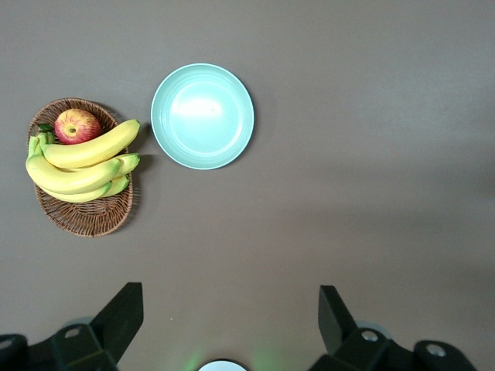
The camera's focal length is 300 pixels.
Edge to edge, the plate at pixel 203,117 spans 7.8 in.
